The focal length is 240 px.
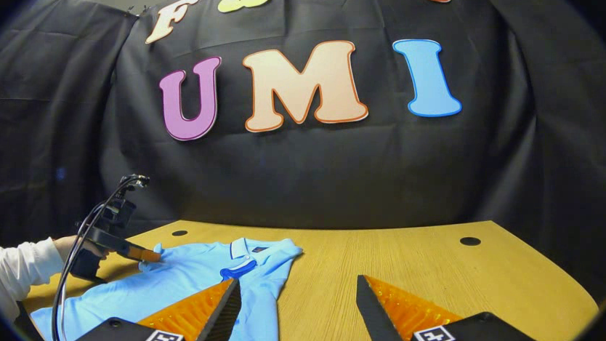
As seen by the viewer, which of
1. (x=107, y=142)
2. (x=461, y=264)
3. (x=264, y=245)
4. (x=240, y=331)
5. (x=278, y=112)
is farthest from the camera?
(x=107, y=142)

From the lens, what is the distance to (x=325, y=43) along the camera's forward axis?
0.632m

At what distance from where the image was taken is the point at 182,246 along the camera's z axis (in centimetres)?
53.7

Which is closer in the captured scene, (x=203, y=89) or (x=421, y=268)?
(x=421, y=268)

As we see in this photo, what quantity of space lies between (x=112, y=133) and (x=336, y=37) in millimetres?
1025

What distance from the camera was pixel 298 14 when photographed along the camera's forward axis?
2.111 feet

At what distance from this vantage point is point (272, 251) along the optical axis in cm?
50.4

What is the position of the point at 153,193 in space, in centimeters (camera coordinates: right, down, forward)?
(-59.6, 9.9, 78.3)

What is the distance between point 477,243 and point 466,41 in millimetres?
733

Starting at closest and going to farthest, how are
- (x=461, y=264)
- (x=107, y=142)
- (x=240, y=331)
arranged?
1. (x=240, y=331)
2. (x=461, y=264)
3. (x=107, y=142)

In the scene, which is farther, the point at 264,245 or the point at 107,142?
the point at 107,142

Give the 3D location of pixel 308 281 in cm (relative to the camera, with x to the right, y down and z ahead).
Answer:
(1.0, 22.9, 37.7)

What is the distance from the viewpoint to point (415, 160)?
60.5 centimetres

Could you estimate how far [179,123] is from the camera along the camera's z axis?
2.352 ft

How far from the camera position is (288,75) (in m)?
0.660

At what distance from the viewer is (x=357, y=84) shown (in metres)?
0.623

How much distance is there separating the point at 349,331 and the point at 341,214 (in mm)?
452

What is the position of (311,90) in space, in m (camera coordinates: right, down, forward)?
(0.025, -0.269, 0.650)

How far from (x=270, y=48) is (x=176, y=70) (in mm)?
385

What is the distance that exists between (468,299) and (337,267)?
26.9cm

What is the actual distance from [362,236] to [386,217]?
11.5 cm

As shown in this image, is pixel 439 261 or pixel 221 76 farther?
pixel 221 76

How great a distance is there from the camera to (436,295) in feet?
0.885
